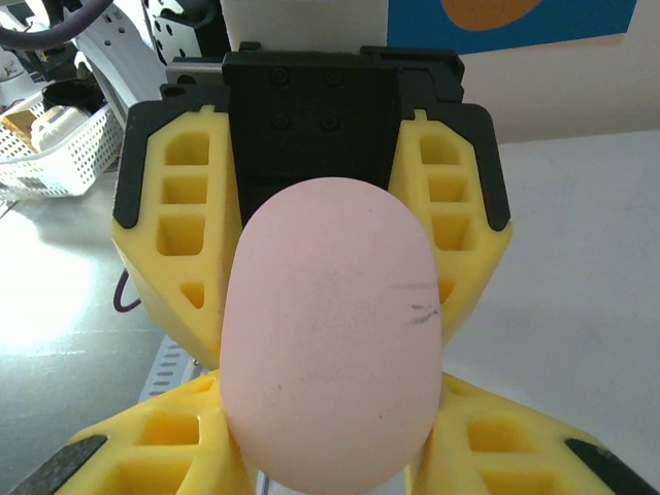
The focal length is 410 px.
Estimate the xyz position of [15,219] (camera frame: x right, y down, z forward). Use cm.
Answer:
(-55.1, -5.0, 70.9)

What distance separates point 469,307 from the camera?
9.6 centimetres

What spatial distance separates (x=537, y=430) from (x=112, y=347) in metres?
0.499

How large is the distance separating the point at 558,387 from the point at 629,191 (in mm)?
322

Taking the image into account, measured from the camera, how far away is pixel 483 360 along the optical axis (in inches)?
15.09

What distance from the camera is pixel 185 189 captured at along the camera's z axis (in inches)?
3.96

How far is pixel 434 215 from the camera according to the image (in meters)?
0.101

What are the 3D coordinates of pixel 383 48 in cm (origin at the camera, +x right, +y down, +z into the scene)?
(1.8, -6.6, 13.3)

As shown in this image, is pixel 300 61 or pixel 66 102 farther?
pixel 66 102

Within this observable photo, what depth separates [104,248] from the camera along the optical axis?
60.7 cm

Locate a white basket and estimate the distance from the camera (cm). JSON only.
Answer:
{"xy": [52, 155], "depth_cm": 64.5}

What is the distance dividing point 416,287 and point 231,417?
0.040 metres

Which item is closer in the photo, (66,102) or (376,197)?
(376,197)

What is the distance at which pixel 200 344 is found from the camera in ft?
0.281

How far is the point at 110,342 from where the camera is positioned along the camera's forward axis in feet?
1.544

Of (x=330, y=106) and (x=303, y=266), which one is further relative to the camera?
(x=330, y=106)

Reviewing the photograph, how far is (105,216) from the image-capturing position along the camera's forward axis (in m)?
0.672

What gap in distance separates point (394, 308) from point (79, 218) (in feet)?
2.449
